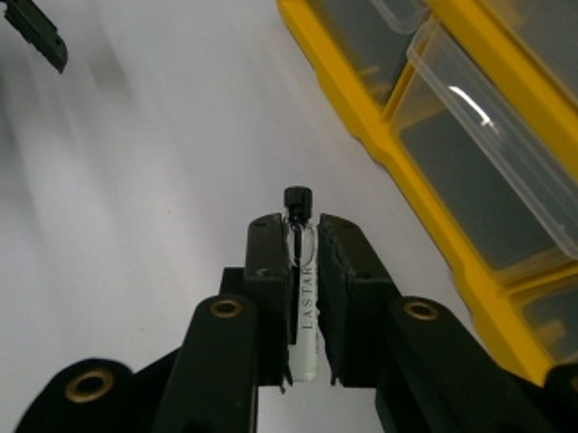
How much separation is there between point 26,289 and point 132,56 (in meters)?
0.183

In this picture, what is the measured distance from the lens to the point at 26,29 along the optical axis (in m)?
0.211

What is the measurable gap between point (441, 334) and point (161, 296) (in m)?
0.192

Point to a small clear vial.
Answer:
(304, 313)

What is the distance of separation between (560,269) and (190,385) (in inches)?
7.23

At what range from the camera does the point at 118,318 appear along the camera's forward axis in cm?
21.9

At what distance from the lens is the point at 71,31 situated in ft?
0.967

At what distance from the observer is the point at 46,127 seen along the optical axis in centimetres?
26.2

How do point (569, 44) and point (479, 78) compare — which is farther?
point (479, 78)

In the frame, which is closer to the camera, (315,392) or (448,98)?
(448,98)

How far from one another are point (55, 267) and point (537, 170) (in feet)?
0.823

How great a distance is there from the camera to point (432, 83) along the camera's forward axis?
18.0 cm

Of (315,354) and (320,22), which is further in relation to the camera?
(320,22)

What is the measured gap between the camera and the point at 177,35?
11.89 inches

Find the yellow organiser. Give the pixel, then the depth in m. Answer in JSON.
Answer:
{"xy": [423, 192], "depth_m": 0.241}

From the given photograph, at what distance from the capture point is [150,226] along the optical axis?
24.2 cm

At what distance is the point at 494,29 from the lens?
159 mm

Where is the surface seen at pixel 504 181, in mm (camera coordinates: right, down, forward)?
(101, -16, 191)

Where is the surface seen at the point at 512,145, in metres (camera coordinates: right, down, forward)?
(0.088, -0.028, 0.161)
